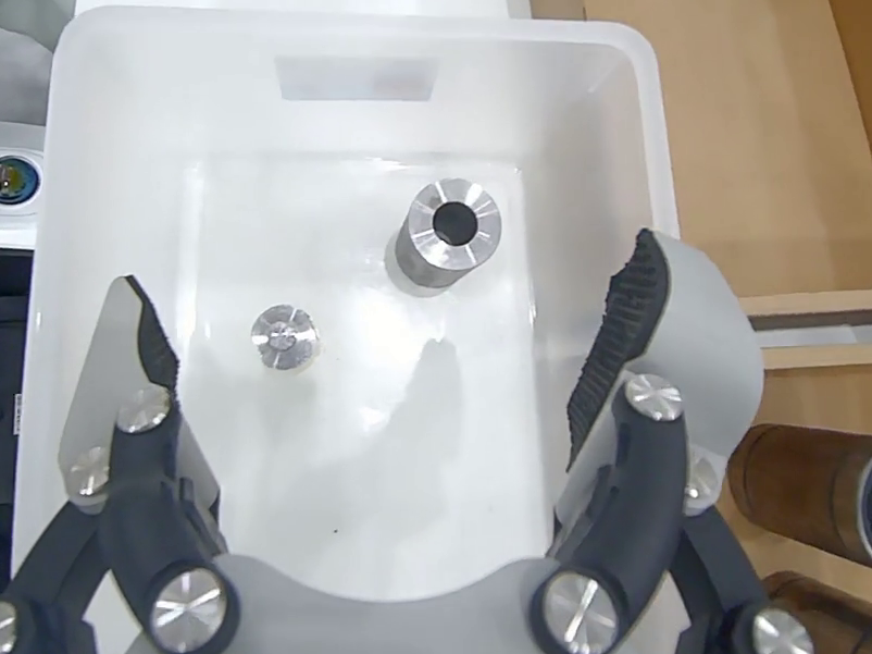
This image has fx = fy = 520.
Question: To crop away whatever lies beyond the small silver stud at (x=285, y=336), on the side opposite the silver metal bushing at (x=446, y=233), which edge of the image would you trim, left or right?
Answer: left

Question: Setting something down next to the small silver stud at (x=285, y=336) but not between the small silver stud at (x=285, y=336) and the silver metal bushing at (x=446, y=233), which side of the small silver stud at (x=285, y=336) should it go, right or left?
Answer: left

